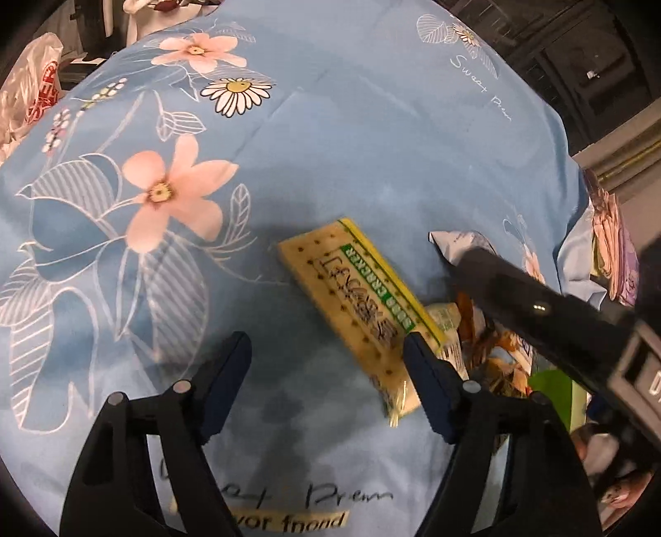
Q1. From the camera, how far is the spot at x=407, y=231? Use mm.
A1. Maybe 205 millimetres.

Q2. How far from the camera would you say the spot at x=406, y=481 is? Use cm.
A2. It's roughly 12.8 centimetres from the lens.

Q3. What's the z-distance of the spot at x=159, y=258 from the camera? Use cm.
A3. I'd estimate 10.9 centimetres.

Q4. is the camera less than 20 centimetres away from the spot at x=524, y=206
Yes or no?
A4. No

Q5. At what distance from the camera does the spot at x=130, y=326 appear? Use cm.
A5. Depth: 9.2 centimetres.

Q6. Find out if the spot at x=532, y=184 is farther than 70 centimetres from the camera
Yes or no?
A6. No

